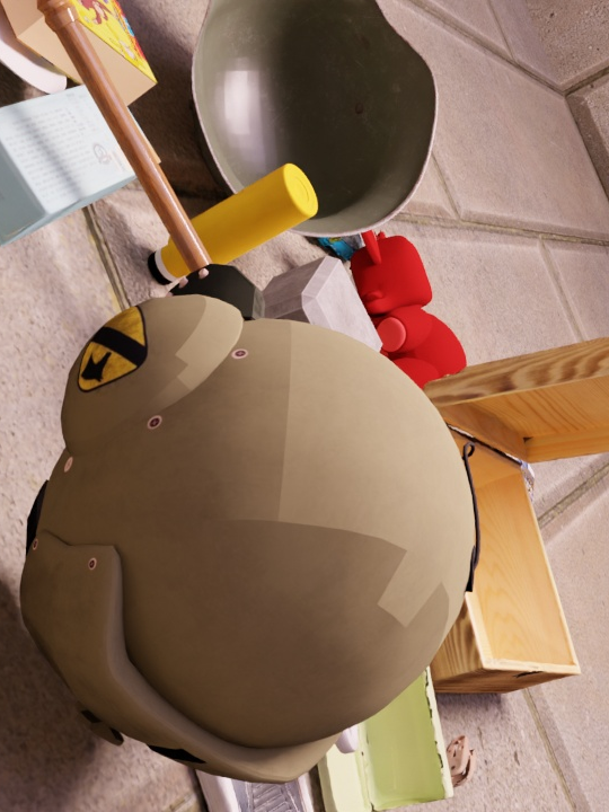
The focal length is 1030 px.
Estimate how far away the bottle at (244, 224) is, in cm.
80.5
